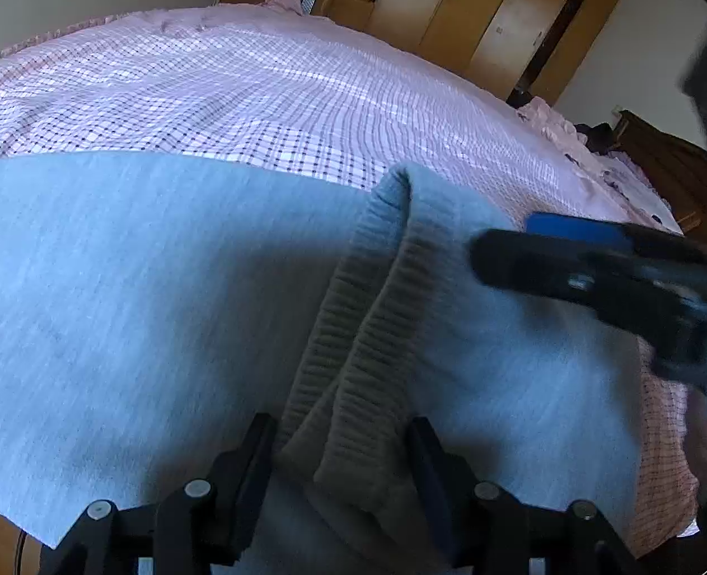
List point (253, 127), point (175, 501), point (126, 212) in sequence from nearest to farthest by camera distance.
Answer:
1. point (175, 501)
2. point (126, 212)
3. point (253, 127)

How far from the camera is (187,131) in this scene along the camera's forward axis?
15.8cm

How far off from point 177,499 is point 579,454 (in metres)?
0.17

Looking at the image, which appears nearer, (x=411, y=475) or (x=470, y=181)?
(x=411, y=475)

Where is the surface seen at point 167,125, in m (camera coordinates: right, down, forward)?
(-0.101, -0.094, 0.156)

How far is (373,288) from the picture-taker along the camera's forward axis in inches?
4.63

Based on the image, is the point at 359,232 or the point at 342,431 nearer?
the point at 342,431

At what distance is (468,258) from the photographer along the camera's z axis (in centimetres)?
10.9

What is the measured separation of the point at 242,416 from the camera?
0.10 meters

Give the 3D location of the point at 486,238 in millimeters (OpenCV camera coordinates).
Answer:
(43, -17, 104)

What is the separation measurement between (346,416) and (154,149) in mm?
149

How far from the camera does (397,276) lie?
0.344 ft

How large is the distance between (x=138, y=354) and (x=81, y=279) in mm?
39

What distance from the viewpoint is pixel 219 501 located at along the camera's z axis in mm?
64

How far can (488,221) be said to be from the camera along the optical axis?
115 mm

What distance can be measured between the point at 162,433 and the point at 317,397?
5.2 centimetres

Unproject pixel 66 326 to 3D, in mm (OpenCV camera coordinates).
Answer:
(-100, 10, 88)

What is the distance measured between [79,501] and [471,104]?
2.313 feet

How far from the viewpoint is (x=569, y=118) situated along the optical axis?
203.8cm

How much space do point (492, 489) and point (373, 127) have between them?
0.26 m

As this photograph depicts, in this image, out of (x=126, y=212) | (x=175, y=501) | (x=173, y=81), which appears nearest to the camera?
(x=175, y=501)

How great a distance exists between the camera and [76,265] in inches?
3.82

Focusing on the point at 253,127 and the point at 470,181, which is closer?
the point at 253,127
